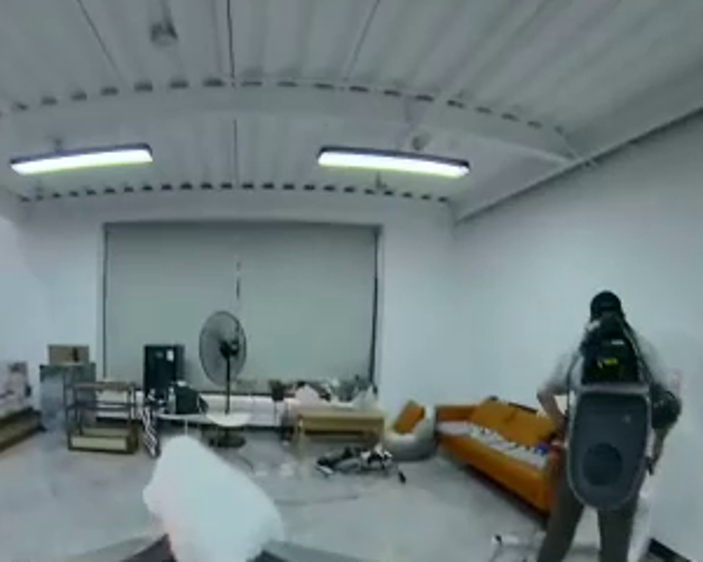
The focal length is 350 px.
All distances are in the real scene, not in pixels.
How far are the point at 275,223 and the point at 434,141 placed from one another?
2.115 meters

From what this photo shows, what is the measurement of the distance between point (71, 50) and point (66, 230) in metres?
2.892

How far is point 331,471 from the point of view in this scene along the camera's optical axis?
9.561ft

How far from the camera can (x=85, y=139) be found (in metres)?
2.441

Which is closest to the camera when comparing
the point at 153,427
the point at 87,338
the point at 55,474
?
the point at 55,474

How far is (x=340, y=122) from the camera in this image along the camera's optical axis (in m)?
2.946

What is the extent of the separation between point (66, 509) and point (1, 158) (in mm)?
3279

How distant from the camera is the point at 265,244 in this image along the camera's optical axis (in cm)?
442.3

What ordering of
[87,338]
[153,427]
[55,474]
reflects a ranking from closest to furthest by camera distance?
[55,474] → [153,427] → [87,338]

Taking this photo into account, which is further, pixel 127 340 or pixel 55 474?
pixel 127 340

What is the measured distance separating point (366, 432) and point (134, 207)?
379.9 centimetres

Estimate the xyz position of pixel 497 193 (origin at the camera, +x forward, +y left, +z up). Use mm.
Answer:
(3919, -1531, 915)

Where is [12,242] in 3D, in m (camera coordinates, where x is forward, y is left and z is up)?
(3.236, 4.236, 0.776)

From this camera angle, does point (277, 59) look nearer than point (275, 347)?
Yes

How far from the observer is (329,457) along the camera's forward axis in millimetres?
3120

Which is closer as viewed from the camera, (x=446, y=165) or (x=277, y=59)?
(x=277, y=59)

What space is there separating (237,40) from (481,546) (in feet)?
11.068

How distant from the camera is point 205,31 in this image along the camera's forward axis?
175.4 cm

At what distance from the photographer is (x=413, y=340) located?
448.3 centimetres

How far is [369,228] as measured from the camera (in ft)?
15.767

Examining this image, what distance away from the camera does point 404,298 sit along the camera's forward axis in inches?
178.82

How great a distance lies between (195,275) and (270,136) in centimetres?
200.9

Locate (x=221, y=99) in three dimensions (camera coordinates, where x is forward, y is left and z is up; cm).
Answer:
(225.6, 78.1, 127.1)
